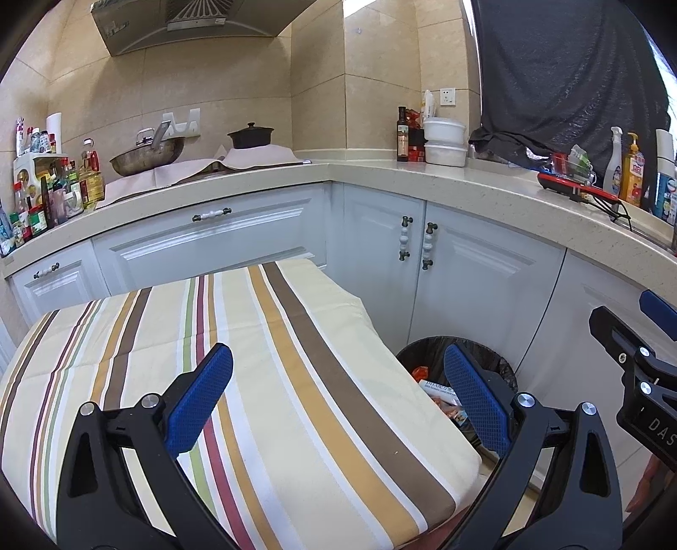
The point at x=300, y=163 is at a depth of 31.3 inches.
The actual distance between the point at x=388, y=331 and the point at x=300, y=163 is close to 24.8 inches.
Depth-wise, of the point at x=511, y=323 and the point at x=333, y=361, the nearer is the point at x=333, y=361.
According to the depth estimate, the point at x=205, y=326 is 13.9 inches from the camera.
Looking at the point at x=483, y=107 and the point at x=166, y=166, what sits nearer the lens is the point at x=166, y=166.
